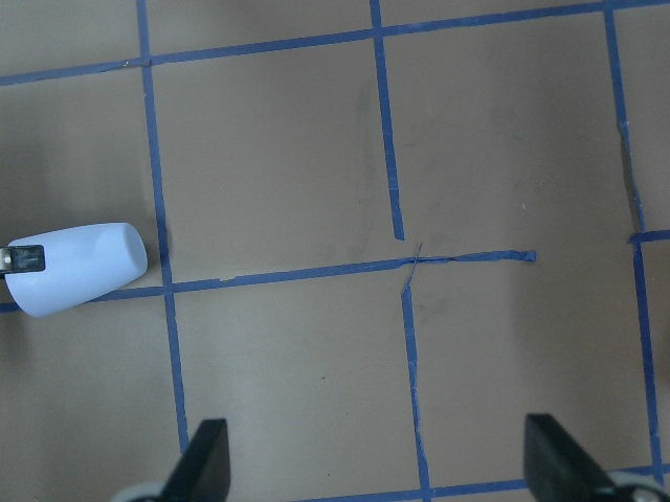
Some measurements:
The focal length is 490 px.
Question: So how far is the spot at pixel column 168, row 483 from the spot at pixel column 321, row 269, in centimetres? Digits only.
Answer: 39.2

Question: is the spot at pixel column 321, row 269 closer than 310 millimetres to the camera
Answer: nope

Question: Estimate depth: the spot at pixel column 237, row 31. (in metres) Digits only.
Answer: 0.501

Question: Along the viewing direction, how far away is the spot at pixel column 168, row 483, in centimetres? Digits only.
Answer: 11.2

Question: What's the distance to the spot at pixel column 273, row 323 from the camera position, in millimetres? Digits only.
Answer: 504

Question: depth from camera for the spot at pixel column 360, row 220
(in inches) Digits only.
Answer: 19.7

